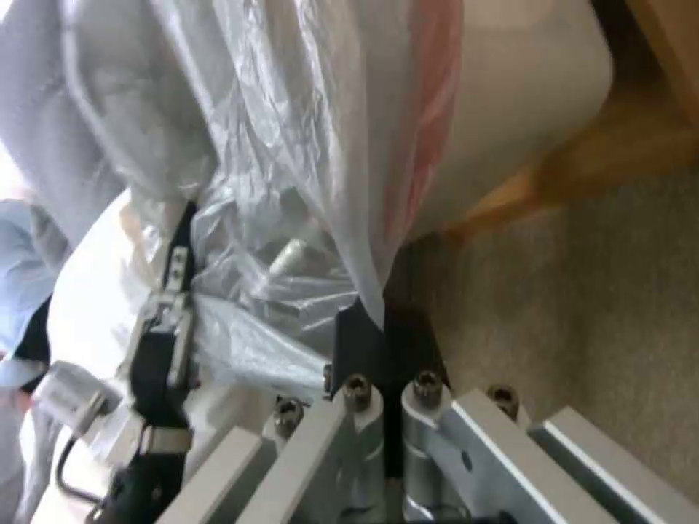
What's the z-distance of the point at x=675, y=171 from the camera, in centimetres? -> Looks like 44.4 cm.
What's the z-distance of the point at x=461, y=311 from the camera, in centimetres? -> Looks like 67.3 cm.
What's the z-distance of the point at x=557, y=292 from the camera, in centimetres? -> Looks like 52.8 cm.
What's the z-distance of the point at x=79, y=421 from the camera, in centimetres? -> Looks like 24.2 cm.
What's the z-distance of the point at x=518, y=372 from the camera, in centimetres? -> Looks like 55.3 cm.
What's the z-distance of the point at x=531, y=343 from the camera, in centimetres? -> Looks like 54.6 cm.
